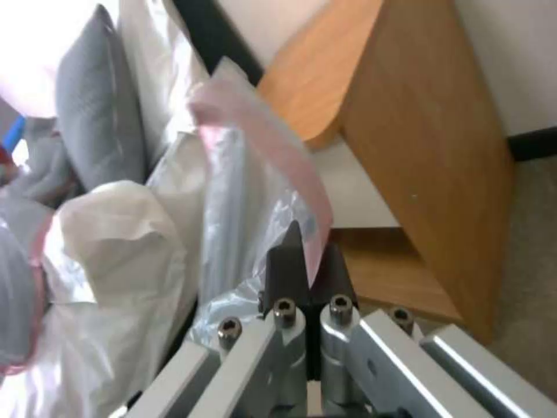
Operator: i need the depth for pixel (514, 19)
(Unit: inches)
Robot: 17.9
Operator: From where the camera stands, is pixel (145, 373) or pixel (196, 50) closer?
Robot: pixel (145, 373)
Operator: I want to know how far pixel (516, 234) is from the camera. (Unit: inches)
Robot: 21.5
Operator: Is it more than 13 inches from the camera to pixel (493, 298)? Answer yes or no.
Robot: yes
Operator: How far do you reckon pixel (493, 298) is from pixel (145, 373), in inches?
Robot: 26.6
